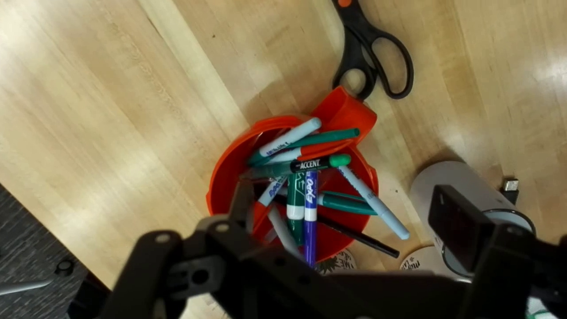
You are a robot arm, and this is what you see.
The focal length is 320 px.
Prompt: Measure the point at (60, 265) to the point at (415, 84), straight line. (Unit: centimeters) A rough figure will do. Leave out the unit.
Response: 206

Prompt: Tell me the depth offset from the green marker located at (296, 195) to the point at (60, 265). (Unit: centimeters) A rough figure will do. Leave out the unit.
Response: 145

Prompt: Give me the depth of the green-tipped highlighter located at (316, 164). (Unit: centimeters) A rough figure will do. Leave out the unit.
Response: 26

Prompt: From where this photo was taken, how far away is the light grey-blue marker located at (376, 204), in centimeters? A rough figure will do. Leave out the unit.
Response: 26

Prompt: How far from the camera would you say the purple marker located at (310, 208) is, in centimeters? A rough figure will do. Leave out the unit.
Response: 29

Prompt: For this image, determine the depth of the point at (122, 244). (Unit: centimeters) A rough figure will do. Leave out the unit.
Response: 41

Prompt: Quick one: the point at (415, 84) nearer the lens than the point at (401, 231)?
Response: Nope

